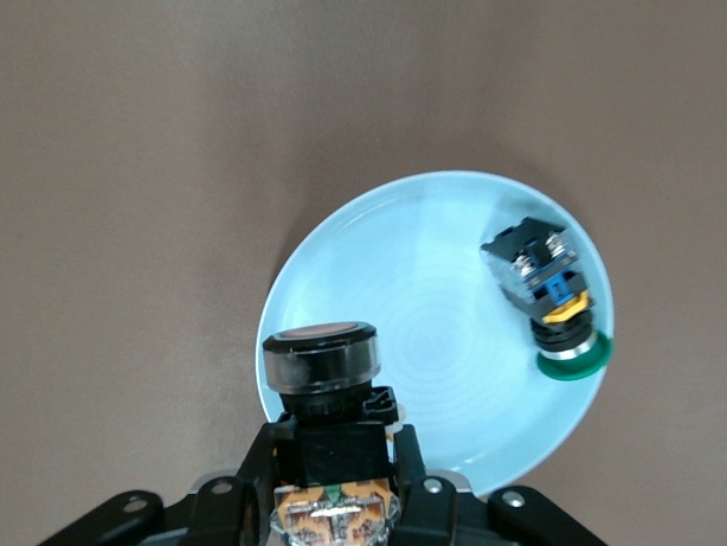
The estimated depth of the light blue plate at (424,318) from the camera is 0.241 m.
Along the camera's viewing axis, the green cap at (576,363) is 0.226 m out.
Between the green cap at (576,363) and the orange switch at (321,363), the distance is 0.151 m.
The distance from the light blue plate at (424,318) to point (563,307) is 0.068 m.
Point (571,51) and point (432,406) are 0.194 m apart.
